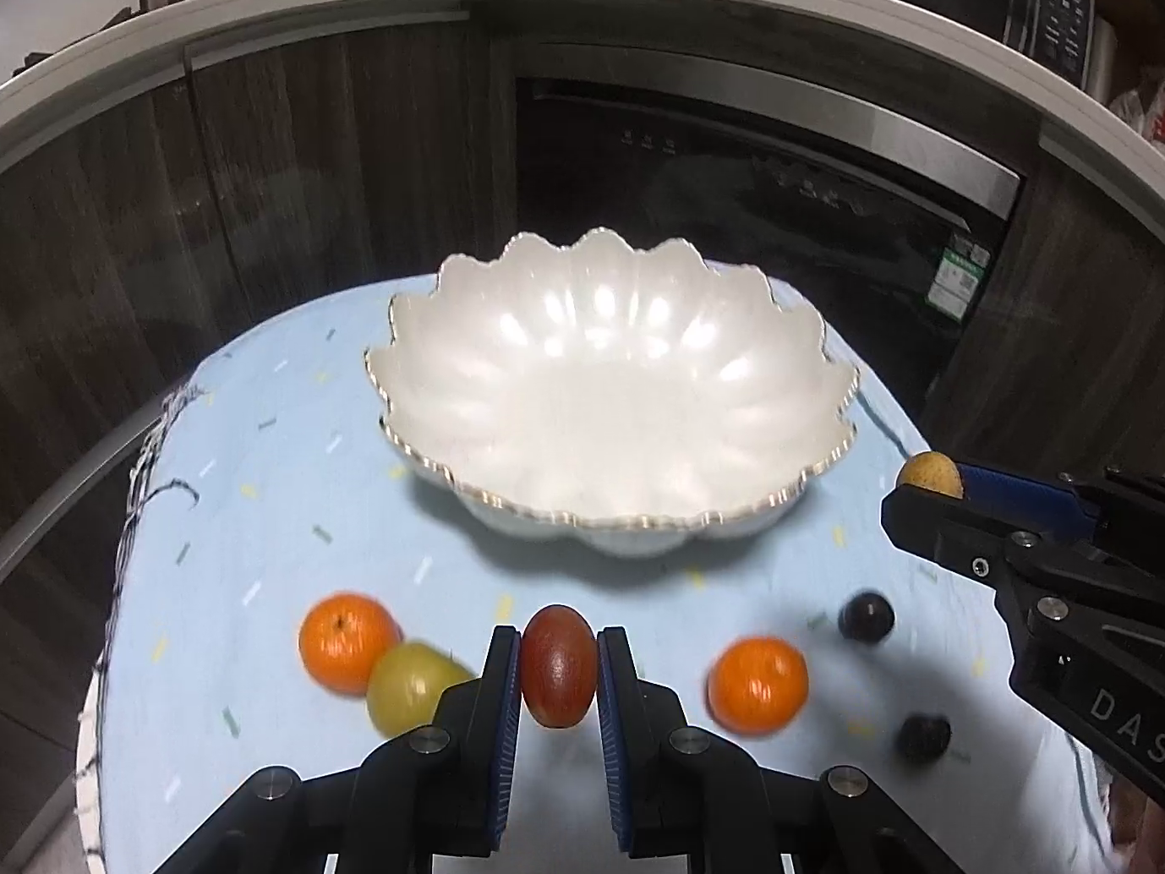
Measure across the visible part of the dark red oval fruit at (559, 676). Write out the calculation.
Real size ≈ 2.9 cm
Endpoints: (559, 605), (559, 728)
Apparent size = 728 - 605 = 123 px
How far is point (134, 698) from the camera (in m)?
0.196
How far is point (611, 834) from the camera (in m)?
0.182
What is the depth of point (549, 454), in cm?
30.3
